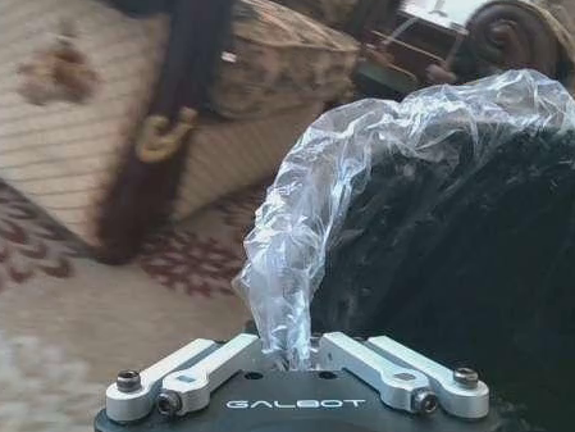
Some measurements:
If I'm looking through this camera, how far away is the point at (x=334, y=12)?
129.1 centimeters
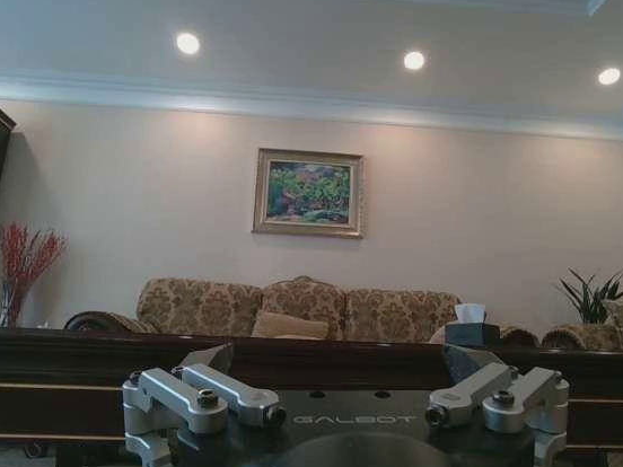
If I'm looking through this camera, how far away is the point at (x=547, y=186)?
345.1 centimeters
